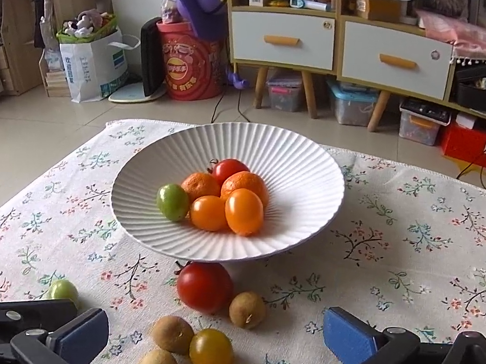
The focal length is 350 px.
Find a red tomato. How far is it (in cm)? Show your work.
Position in the image: (204, 285)
Edges: (176, 287), (232, 289)
Apparent size = √((232 - 176)² + (289 - 287)²) = 56 px
Real size ≈ 4.0 cm
Depth = focal length · real size / apparent size = 350 · 4.0 / 56 = 25.0 cm
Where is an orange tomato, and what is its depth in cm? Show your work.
Position in the image: (245, 213)
Edges: (244, 188), (244, 236)
Apparent size = 236 - 188 = 48 px
Real size ≈ 3.7 cm
Depth = focal length · real size / apparent size = 350 · 3.7 / 48 = 27.0 cm
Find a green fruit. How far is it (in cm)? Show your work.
Position in the image: (172, 201)
Edges: (159, 188), (186, 214)
Apparent size = √((186 - 159)² + (214 - 188)²) = 37 px
Real size ≈ 3.3 cm
Depth = focal length · real size / apparent size = 350 · 3.3 / 37 = 31.2 cm
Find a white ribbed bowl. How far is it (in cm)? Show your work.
Position in the image: (305, 182)
Edges: (111, 200), (344, 183)
Apparent size = √((344 - 111)² + (200 - 183)²) = 234 px
Real size ≈ 20.7 cm
Depth = focal length · real size / apparent size = 350 · 20.7 / 234 = 31.0 cm
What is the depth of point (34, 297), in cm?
27.7
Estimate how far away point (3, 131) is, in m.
1.421
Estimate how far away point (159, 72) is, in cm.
139.5
